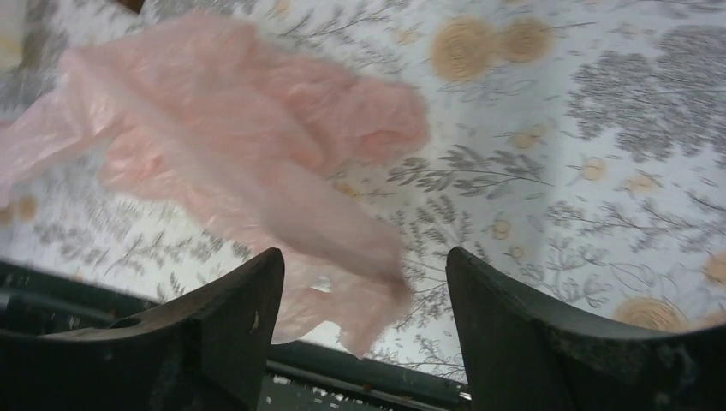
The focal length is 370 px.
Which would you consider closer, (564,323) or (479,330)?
(564,323)

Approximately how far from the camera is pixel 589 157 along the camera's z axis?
0.784ft

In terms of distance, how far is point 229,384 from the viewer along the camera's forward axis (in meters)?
0.092

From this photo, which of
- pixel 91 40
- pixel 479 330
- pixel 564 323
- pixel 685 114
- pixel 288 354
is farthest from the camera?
pixel 91 40

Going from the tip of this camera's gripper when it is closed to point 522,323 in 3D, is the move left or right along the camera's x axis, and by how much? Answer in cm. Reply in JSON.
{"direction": "right", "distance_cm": 3.3}

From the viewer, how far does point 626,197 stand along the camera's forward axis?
23.3 cm

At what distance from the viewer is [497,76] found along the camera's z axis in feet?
0.837

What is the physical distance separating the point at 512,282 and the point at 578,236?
170 millimetres

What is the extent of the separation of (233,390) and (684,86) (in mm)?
289

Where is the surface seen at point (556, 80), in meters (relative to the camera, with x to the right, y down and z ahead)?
(0.126, -0.086, 0.244)

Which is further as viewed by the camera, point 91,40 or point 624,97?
point 91,40

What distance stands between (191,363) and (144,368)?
0.016 meters

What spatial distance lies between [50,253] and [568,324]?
19.11 inches

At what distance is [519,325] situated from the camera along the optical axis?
7.8cm

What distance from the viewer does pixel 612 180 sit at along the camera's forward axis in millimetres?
235

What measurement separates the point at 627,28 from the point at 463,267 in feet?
0.715

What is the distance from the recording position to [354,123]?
0.281m

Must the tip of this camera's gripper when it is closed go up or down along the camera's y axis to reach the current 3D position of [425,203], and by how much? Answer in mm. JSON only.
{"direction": "up", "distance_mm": 23}

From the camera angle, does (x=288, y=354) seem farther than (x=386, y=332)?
Yes

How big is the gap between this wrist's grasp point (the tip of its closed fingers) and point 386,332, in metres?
0.149

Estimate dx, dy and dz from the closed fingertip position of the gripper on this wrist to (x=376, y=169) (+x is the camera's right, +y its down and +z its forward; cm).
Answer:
(0.8, -4.8, 13.1)

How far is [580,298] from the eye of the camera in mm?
241

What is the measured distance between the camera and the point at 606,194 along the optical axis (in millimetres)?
236

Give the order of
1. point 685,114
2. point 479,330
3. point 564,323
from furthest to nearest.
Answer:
point 685,114, point 479,330, point 564,323

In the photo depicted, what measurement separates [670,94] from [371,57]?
0.646ft

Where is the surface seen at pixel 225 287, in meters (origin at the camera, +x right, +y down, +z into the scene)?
(-0.038, 0.021, 0.099)

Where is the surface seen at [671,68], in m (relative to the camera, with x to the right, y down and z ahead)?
(0.188, -0.087, 0.226)
